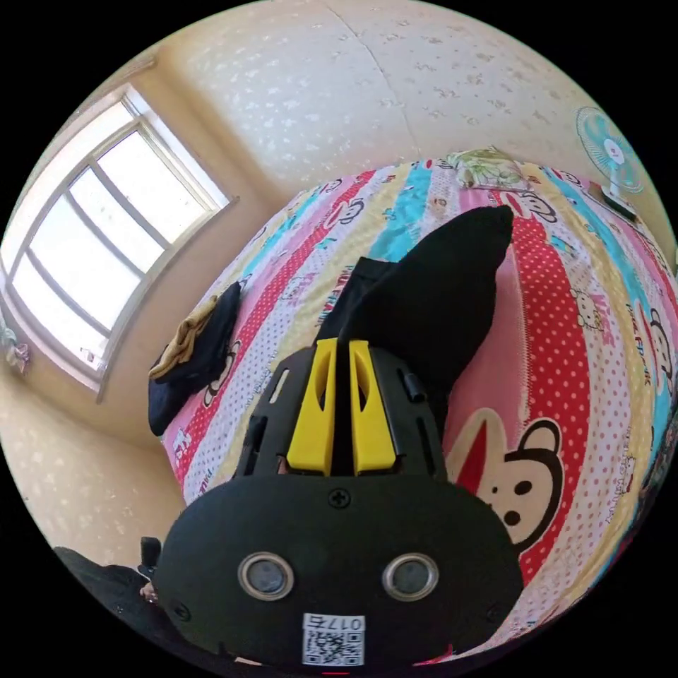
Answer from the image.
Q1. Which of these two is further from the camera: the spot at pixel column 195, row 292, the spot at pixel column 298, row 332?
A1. spot at pixel column 195, row 292

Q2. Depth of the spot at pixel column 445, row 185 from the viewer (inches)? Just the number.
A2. 20.9

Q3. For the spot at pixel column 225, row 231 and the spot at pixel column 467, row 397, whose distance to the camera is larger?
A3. spot at pixel column 225, row 231

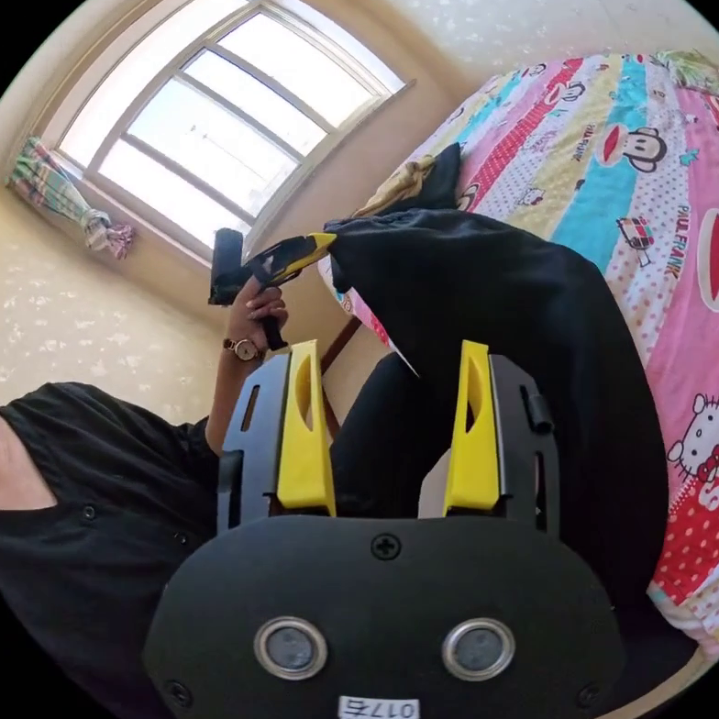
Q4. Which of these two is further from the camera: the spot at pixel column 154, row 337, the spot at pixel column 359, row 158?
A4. spot at pixel column 359, row 158

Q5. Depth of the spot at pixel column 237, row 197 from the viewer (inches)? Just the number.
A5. 59.8

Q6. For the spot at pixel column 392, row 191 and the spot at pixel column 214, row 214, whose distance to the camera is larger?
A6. spot at pixel column 214, row 214

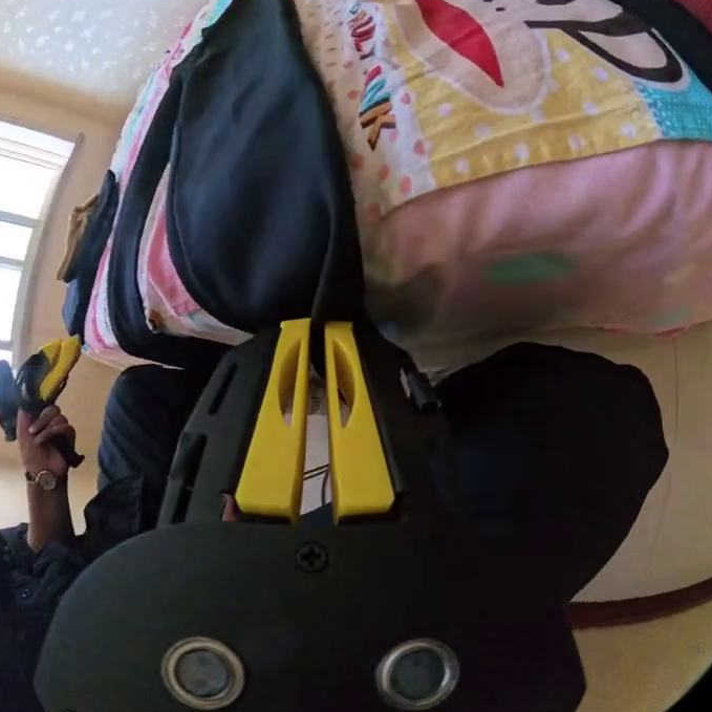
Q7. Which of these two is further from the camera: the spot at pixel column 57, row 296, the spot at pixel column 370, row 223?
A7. spot at pixel column 57, row 296

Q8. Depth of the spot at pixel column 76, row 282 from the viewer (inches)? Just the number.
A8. 27.5

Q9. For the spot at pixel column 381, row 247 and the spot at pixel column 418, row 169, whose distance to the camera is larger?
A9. spot at pixel column 381, row 247

